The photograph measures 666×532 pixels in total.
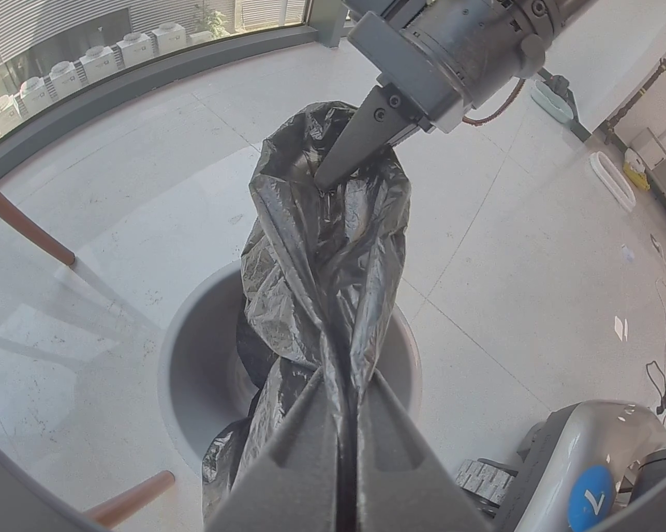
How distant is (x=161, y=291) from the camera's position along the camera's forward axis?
1.434 ft

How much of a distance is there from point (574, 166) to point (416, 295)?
1.385 metres

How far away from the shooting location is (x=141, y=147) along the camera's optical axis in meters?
0.522

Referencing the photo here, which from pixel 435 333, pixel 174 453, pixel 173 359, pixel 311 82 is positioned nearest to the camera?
pixel 173 359

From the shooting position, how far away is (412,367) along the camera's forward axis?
0.705 ft

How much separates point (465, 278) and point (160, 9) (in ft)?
3.644

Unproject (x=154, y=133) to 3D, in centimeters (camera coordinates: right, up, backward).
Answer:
(-45.1, 31.7, -54.5)

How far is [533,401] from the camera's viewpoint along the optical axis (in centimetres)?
50.1

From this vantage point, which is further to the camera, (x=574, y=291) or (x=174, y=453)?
(x=574, y=291)

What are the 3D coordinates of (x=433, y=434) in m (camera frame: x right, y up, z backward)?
(0.182, -0.314, -0.442)

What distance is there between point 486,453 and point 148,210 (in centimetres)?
83.6

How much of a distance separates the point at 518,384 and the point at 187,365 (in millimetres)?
642

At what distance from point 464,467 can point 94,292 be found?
0.739 m

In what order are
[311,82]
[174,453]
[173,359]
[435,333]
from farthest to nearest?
[311,82] → [435,333] → [174,453] → [173,359]

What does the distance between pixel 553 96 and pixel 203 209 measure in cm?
237.5

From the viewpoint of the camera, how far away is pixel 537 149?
101.0 centimetres

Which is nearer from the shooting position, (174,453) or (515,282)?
(174,453)

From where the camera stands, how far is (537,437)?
34.7cm

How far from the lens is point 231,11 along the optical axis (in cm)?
62.2

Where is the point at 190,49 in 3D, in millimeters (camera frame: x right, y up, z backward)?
(-475, 686, -639)

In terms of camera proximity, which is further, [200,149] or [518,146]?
[518,146]

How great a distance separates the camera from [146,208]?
0.477 meters

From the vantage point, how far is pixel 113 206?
0.455 meters
